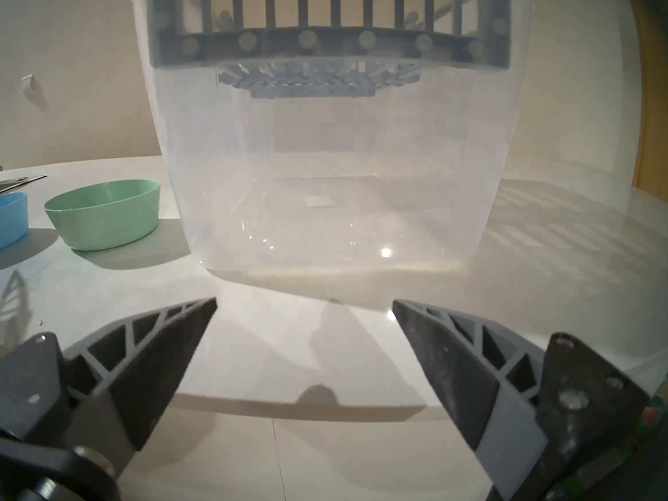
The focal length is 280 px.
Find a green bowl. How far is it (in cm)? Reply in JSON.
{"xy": [106, 215], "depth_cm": 23.0}
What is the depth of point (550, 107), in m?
0.879
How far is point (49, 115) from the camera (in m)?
1.096
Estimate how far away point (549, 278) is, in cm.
19.2
